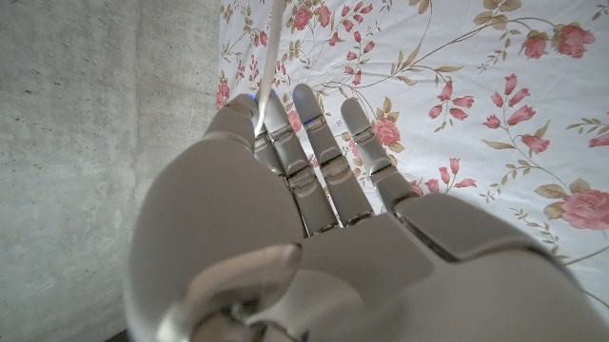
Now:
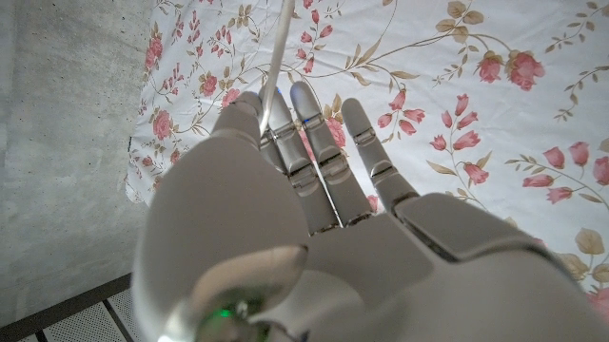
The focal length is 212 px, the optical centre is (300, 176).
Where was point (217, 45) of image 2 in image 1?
[274, 77]
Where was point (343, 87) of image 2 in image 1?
[391, 91]
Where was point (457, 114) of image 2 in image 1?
[507, 93]
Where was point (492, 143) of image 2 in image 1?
[549, 113]
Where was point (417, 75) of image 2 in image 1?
[461, 67]
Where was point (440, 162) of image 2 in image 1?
[496, 139]
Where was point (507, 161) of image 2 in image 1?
[568, 127]
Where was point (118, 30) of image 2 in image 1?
[194, 83]
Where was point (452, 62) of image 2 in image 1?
[495, 48]
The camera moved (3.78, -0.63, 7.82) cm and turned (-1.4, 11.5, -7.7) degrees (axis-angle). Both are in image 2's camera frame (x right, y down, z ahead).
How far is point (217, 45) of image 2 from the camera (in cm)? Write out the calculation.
Match in image 1: (274, 77)
Lens distortion: small, but non-square pixels can throw off triangulation
Depth by eye ≈ 48.5 cm
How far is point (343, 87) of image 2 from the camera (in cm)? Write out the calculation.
Match in image 1: (391, 91)
Lens distortion: small, but non-square pixels can throw off triangulation
Depth by eye ≈ 34.4 cm
